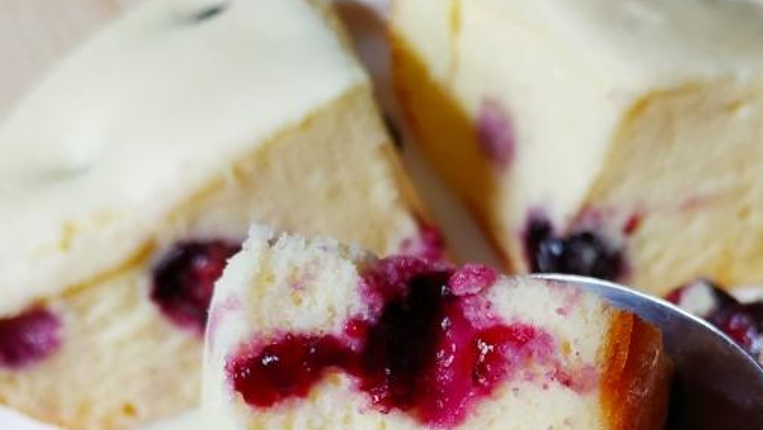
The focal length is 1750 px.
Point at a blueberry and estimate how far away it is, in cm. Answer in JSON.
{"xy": [570, 252], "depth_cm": 26.1}
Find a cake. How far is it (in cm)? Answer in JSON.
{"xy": [656, 95], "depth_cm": 24.5}
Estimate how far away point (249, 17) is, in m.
0.257
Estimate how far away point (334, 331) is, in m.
0.197
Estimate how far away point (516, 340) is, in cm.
19.7
